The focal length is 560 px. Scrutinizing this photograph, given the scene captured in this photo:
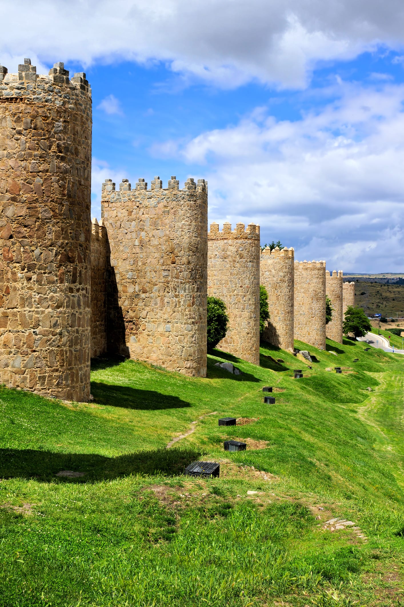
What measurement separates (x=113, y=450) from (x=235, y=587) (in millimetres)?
5721

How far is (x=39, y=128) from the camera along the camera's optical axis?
14.3 metres

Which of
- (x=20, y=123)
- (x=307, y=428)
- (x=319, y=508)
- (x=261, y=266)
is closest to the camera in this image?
(x=319, y=508)

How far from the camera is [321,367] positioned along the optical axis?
152ft

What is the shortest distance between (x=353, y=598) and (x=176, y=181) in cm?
2019

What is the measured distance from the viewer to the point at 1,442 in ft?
34.6

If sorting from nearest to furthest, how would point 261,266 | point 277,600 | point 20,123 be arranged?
point 277,600 → point 20,123 → point 261,266

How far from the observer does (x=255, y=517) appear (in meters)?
8.33

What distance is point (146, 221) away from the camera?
24281mm

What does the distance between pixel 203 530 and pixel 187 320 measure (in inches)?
637

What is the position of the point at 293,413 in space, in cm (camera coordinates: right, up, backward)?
(333, -404, -2034)

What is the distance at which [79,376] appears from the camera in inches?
586

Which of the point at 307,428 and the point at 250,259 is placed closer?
the point at 307,428

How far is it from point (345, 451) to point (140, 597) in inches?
556

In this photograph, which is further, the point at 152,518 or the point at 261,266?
the point at 261,266

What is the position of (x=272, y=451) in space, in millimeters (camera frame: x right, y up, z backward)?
(1767, -3684, -13875)

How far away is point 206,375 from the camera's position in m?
25.4

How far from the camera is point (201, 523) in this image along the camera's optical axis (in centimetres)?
799

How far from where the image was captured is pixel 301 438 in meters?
16.5

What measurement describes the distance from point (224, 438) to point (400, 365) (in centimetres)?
5043

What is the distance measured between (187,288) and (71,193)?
9.77 metres

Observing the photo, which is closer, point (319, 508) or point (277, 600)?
point (277, 600)

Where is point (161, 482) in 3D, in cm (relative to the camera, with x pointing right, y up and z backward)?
(-67, -295, -919)
